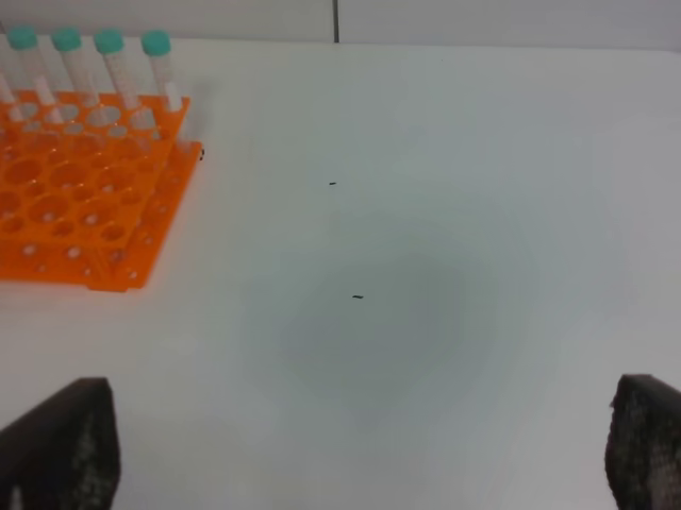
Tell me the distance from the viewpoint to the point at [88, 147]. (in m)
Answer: The point at [88, 147] sits about 0.52m away.
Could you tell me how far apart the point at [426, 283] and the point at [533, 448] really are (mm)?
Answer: Approximately 139mm.
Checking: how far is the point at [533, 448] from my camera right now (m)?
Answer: It's roughly 0.40m from the lens.
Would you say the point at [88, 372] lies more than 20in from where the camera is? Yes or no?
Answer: no
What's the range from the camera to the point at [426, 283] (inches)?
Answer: Roughly 19in from the viewpoint.
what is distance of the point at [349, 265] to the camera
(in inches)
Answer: Somewhere near 19in.
